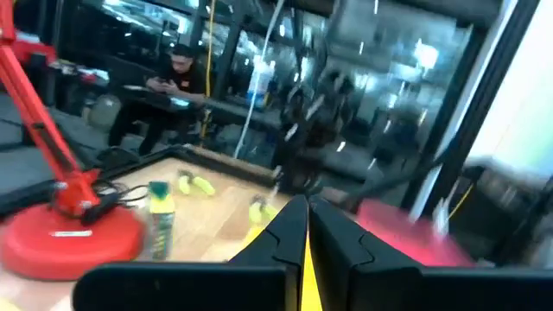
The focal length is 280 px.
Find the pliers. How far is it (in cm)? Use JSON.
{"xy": [188, 178], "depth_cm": 65.3}
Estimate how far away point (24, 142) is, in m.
2.57
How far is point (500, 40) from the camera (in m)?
0.64
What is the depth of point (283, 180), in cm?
79.2
